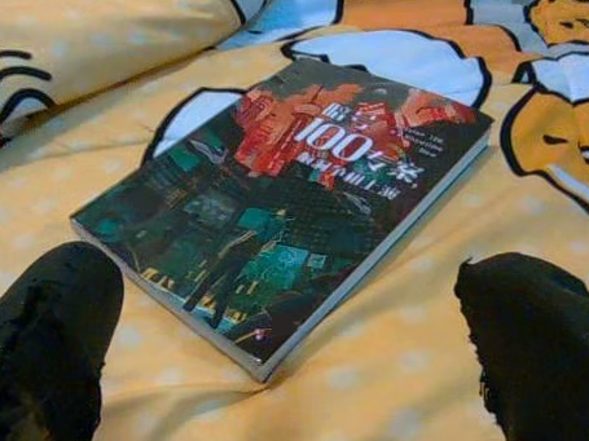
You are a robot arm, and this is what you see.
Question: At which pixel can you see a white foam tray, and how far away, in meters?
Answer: I can't find the white foam tray in this picture.

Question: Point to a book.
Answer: (x=282, y=201)

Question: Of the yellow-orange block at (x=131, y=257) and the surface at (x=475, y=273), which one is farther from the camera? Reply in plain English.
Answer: I can't find the yellow-orange block in this picture.

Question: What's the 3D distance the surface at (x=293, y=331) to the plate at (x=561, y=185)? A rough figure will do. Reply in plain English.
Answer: This image doesn't seem to have a plate in it.

